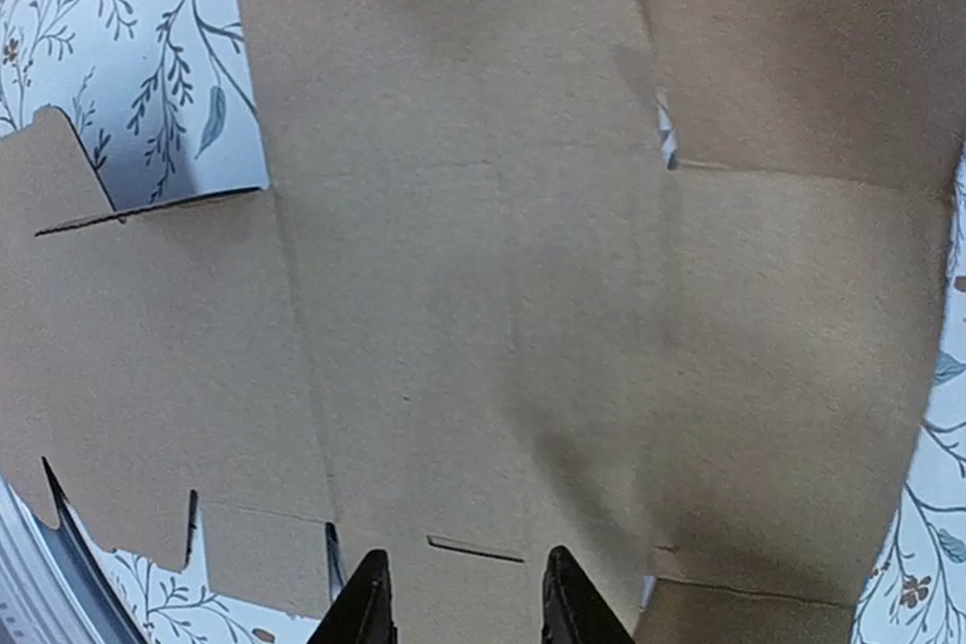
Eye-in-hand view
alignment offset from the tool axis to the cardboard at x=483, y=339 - Right by 0.6 cm; up by 1.3 cm.
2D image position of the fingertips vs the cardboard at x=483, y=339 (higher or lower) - Lower.
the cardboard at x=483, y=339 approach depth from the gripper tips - 6.7 cm.
